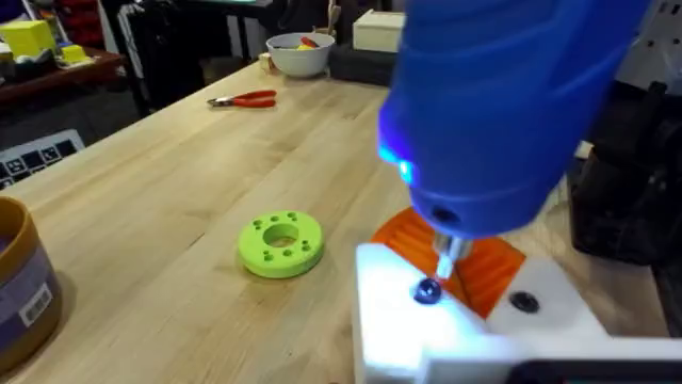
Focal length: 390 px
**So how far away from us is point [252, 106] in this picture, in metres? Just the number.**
0.746

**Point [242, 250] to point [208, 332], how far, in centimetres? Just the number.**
8.5

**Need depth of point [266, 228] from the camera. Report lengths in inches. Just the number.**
16.4

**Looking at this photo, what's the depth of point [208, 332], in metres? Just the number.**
0.337

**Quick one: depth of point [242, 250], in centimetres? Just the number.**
39.1

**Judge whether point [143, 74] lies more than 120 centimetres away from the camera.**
yes

